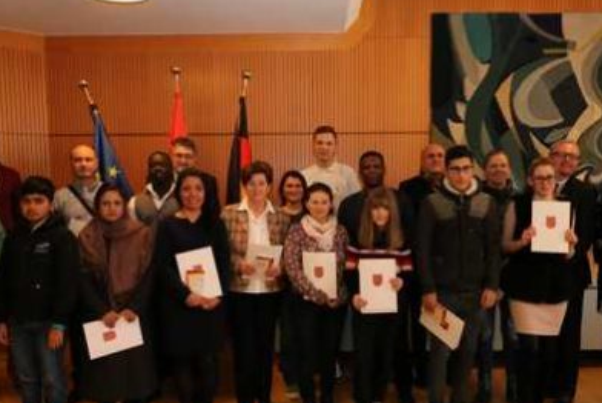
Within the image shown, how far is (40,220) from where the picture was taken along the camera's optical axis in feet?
9.58

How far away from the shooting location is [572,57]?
16.2 feet

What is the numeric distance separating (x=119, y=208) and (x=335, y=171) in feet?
5.93

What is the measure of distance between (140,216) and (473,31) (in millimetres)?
3353

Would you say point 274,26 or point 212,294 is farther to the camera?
point 274,26

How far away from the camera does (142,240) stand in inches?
121

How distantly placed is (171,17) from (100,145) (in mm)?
1193

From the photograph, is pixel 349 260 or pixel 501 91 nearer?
pixel 349 260

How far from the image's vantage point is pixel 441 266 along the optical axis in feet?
10.1

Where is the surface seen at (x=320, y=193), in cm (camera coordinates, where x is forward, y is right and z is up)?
(319, 11, 4)

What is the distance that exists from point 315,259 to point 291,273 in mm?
173

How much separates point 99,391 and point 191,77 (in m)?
3.06

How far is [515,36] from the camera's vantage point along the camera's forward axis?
4947 mm

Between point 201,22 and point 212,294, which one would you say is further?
point 201,22

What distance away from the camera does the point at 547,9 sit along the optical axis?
197 inches

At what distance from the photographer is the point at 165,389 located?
397 cm

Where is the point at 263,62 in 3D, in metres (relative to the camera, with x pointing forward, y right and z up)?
(5.12, -0.35, 1.27)

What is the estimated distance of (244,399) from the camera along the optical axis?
3375mm

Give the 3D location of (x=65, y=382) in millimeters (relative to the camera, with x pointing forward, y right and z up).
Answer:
(3011, -1334, -1026)

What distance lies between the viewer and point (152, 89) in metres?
5.15

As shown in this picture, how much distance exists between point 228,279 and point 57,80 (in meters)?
3.07
